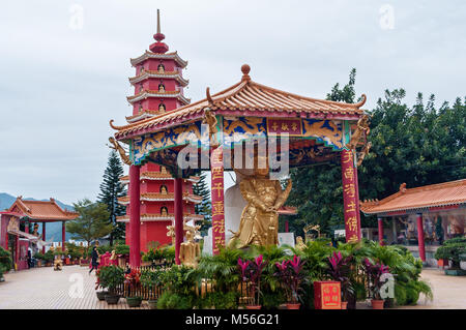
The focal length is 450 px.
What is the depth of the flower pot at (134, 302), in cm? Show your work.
Edge pixels: (126, 301), (141, 301)
Real size ≈ 36.5 cm
Apparent size = 141 − 126 = 15 px
Distance from the camera = focal length × real size ÷ apparent size = 450 × 36.5 ÷ 15 = 1095.0 cm
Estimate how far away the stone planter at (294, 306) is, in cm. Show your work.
Edge pixels: (286, 306), (300, 306)
Real size ≈ 27.8 cm
Apparent size = 300 − 286 = 14 px
Distance from the camera = focal length × real size ÷ apparent size = 450 × 27.8 ÷ 14 = 893.6 cm
